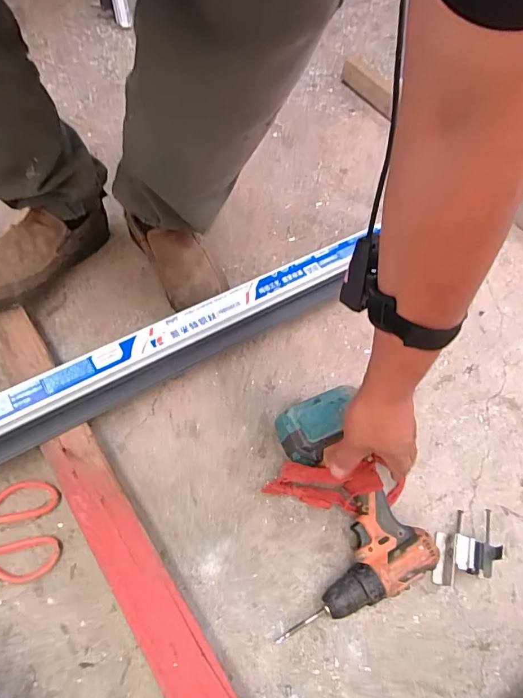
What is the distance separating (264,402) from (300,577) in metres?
0.234

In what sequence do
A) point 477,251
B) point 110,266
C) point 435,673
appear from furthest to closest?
point 110,266 > point 435,673 > point 477,251

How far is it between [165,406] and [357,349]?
0.307 meters

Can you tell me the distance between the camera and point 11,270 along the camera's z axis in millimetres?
591

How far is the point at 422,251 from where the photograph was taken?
28.6 cm

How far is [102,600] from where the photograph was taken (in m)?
0.503

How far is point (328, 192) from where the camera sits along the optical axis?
839 mm

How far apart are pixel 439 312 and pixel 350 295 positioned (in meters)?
0.101

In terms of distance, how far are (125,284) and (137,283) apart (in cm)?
1.9

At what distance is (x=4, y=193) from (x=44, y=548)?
1.513 ft

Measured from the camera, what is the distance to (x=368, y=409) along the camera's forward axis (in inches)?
15.49

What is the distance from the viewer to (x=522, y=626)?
527mm

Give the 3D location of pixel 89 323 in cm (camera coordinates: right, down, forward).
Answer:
(-26.9, -3.9, 65.7)

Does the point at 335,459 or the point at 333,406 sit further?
the point at 333,406

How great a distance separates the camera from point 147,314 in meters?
0.677

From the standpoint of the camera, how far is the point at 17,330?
59.8cm

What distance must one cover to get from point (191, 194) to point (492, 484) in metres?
0.567

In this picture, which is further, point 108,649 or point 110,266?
point 110,266

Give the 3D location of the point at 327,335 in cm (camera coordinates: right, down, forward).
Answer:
(10.4, -2.1, 67.6)

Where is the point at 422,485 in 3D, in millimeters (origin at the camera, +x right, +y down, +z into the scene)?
(221, 189, 582)

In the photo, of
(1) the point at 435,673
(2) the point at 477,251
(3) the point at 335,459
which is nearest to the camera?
(2) the point at 477,251

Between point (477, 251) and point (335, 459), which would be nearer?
point (477, 251)

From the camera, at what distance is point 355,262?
0.381m
